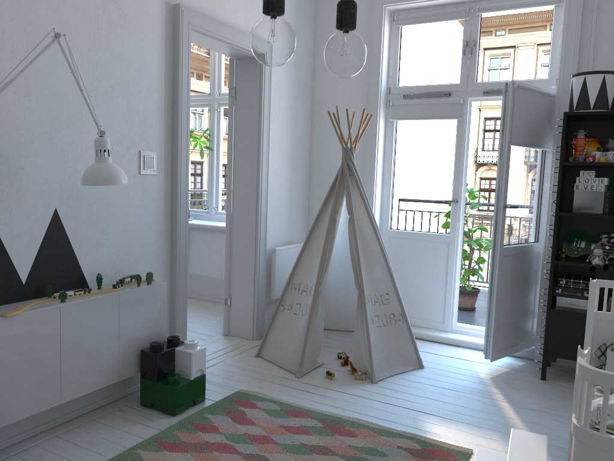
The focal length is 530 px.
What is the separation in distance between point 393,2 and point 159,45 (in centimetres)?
198

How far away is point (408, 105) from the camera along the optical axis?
4200mm

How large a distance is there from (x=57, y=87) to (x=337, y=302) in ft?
8.32

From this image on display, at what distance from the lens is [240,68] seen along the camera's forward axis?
384cm

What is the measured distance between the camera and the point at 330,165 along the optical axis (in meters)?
4.45

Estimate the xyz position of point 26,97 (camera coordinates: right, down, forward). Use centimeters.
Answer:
(-122, -60, 231)

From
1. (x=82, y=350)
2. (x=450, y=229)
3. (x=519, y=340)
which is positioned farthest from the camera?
(x=450, y=229)

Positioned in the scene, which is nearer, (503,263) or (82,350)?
(82,350)

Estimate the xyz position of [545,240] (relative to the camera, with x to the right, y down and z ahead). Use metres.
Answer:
(1.64, 0.04, 3.65)

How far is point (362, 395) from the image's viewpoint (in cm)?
304

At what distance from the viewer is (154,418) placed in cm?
264

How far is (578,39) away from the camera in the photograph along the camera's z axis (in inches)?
136

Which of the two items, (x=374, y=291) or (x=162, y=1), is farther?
(x=374, y=291)

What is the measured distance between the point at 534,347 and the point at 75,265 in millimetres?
3147

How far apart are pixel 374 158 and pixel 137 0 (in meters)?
2.11

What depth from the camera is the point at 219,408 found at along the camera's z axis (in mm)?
2774

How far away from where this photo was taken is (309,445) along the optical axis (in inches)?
95.3

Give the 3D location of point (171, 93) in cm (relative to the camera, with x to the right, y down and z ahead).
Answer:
(-78, -81, 306)

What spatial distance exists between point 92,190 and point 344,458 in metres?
1.75

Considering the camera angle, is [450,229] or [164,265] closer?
[164,265]

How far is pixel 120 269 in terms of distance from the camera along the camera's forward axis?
2.84m

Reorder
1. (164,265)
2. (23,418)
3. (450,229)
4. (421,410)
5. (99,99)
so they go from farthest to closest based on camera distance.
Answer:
(450,229), (164,265), (421,410), (99,99), (23,418)

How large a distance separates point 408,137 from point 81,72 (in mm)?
2548
